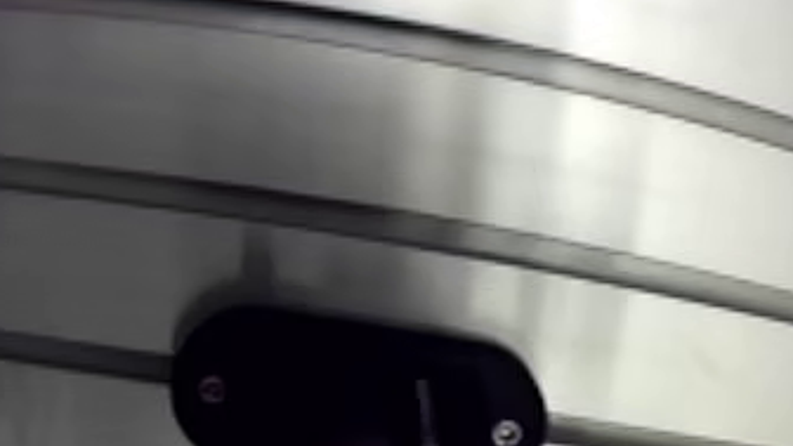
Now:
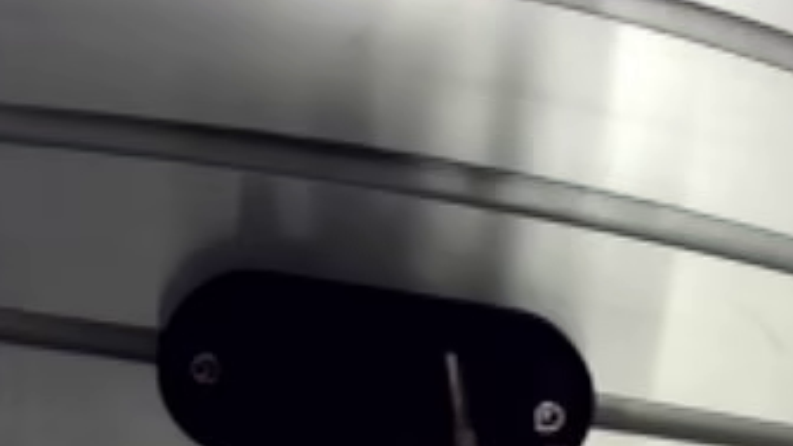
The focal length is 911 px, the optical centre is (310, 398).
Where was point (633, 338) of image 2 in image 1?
[586, 366]
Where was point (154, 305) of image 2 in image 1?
[168, 335]
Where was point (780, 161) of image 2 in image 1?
[715, 210]
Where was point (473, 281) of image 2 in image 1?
[441, 317]
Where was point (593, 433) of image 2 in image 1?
out of view
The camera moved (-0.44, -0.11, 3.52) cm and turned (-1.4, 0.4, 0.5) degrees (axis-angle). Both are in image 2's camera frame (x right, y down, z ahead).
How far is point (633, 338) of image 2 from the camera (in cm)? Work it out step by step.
Match in image 1: (586, 366)
Lens distortion: too large to triangulate
Depth by eye ≈ 21.3 cm
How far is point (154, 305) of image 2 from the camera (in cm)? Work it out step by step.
Match in image 1: (168, 335)
Lens distortion: small
With the camera's turn undone = (168, 335) rotated by (1.4, -0.4, -0.5) degrees = (161, 314)
Disparity in y = 314 − 305 = 9 px, too small to triangulate
Depth by eye ≈ 21.1 cm
